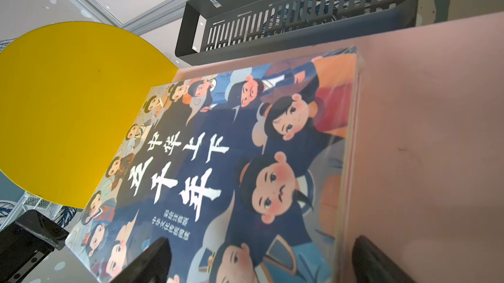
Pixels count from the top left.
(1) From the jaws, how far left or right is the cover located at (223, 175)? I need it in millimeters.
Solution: 22 mm left.
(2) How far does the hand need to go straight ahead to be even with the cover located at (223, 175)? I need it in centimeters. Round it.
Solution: Around 4 cm forward.
